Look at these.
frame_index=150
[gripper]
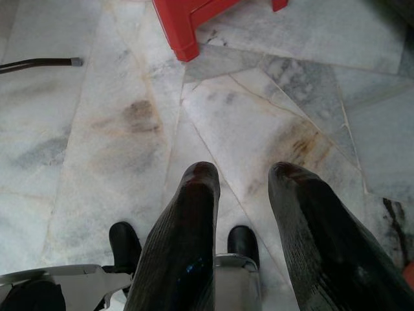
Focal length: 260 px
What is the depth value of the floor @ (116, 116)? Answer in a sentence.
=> The z-distance from the camera to the floor @ (116, 116) is 73.3 centimeters.
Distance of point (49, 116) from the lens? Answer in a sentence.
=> Point (49, 116) lies at roughly 77.6 centimeters from the camera.
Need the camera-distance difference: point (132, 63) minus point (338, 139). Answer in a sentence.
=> Along the optical axis, point (132, 63) is offset behind point (338, 139) by 12.2 centimeters.
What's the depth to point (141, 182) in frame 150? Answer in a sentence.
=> The distance from the camera to point (141, 182) in frame 150 is 68.8 centimeters.
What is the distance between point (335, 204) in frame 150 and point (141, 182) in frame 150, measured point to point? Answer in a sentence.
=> Measured in 3D, the distance from point (335, 204) in frame 150 to point (141, 182) in frame 150 is 65.8 centimeters.
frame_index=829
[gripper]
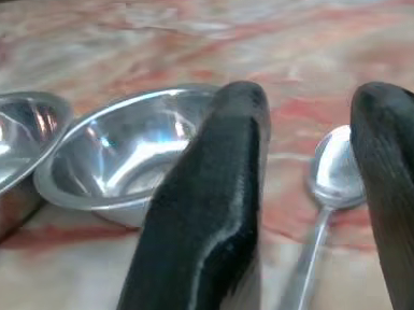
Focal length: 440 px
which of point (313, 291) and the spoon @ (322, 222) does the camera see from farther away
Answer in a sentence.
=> Checking point (313, 291) against the spoon @ (322, 222), the farther from the camera turns out to be the spoon @ (322, 222).
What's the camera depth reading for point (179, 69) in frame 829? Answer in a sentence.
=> Point (179, 69) in frame 829 sits 44.9 centimeters from the camera.
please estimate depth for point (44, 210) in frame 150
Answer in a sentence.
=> Point (44, 210) in frame 150 lies at roughly 72.6 centimeters from the camera.
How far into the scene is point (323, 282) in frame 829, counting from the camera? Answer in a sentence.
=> The depth of point (323, 282) in frame 829 is 19.0 centimeters.
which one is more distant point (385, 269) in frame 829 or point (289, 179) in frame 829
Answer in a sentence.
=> Between point (385, 269) in frame 829 and point (289, 179) in frame 829, the one lying at greater depth is point (289, 179) in frame 829.
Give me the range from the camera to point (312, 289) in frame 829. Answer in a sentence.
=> The estimated depth of point (312, 289) in frame 829 from the camera is 18.8 centimeters.
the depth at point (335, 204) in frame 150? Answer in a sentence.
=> Along the camera's viewing axis, point (335, 204) in frame 150 is 6.6 centimeters out.
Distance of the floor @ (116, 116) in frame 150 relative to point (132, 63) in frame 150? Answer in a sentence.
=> distance from point (132, 63) in frame 150 to the floor @ (116, 116) in frame 150 is roughly 16.1 centimeters
